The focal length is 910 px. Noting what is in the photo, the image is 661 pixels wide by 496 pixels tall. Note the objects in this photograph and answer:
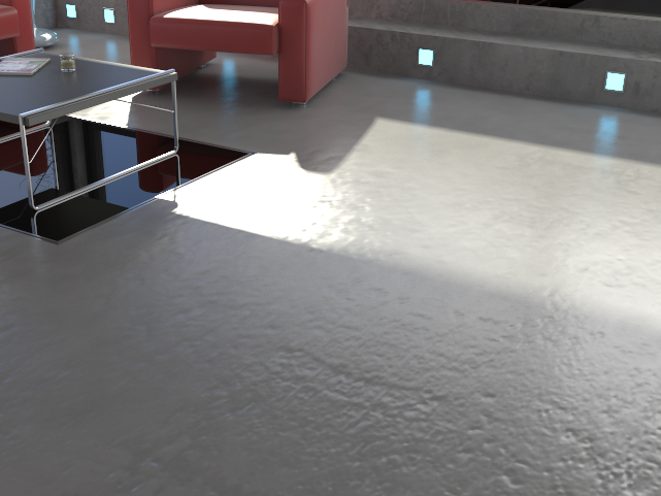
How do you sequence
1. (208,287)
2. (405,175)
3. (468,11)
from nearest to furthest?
(208,287), (405,175), (468,11)

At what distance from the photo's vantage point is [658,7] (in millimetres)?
5794

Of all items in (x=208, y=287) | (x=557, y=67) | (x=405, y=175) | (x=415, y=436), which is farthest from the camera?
(x=557, y=67)

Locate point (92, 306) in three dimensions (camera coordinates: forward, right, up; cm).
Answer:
(315, -83, -20)

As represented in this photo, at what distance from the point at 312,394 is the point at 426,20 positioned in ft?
14.7

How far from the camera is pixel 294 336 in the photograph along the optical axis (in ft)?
9.83

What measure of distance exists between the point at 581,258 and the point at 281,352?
1380mm

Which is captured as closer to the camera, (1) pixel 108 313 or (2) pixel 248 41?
(1) pixel 108 313

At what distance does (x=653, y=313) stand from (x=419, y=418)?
109cm

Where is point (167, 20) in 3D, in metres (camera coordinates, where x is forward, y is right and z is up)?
(5.49, -0.98, 1.37)

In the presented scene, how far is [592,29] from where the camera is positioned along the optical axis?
6041 millimetres

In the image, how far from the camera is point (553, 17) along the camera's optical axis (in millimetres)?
6136

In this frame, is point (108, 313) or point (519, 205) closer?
point (108, 313)

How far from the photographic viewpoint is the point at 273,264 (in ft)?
11.5

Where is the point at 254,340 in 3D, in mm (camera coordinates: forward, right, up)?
(2966, -249, -302)

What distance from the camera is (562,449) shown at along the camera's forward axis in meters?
2.48

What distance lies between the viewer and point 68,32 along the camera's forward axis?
7.66 m

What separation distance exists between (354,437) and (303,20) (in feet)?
11.2

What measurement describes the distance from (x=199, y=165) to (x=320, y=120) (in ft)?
3.41

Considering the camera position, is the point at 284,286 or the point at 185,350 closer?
the point at 185,350

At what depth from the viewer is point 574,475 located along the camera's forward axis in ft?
7.79

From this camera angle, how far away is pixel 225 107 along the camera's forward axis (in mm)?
5562

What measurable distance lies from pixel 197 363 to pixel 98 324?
0.43m
